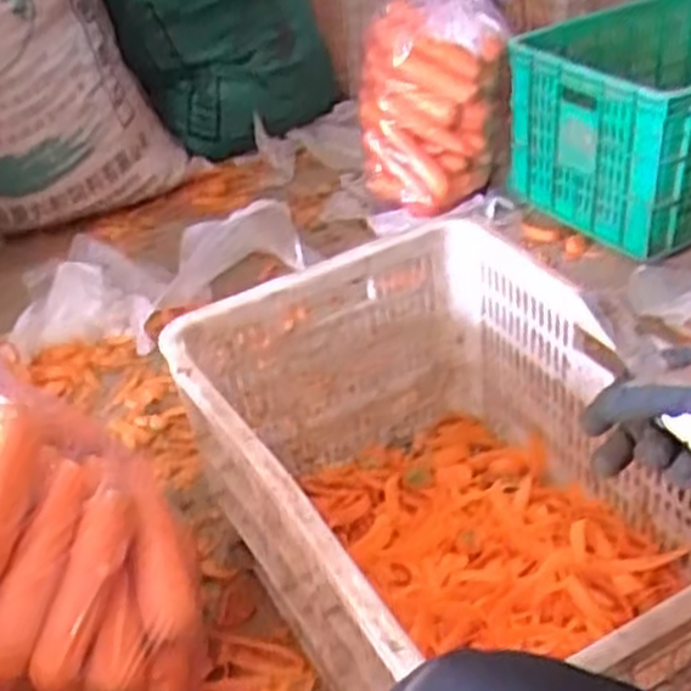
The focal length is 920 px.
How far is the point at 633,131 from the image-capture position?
1296 millimetres

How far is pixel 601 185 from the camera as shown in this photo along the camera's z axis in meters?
1.38

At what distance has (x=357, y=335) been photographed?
38.74 inches

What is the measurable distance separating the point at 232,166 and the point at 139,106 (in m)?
0.20

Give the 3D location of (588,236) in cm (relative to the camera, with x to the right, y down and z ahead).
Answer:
(37.6, -16.8, 141.3)

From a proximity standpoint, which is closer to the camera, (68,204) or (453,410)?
(453,410)

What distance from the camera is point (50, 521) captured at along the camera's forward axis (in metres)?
0.77

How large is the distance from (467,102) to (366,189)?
0.779 feet

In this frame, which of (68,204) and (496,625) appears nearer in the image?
(496,625)

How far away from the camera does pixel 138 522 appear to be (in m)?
0.81

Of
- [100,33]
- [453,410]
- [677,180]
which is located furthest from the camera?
[100,33]

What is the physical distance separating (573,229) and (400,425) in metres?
0.53

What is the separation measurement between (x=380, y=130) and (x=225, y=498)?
0.77m

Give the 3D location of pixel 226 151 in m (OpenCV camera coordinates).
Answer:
(-0.229, -0.376, 1.812)

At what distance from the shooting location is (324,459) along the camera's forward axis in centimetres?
104.1

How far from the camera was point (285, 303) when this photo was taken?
917mm

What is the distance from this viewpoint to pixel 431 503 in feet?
3.18

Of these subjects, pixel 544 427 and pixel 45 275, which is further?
pixel 45 275

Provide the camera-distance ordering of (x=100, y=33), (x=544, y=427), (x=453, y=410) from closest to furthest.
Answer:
(x=544, y=427) < (x=453, y=410) < (x=100, y=33)

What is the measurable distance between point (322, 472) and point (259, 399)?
0.13 metres

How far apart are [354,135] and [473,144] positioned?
1.429 feet

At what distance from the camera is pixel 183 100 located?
5.668ft

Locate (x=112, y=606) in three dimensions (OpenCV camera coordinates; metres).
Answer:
(-0.197, 0.221, 0.775)
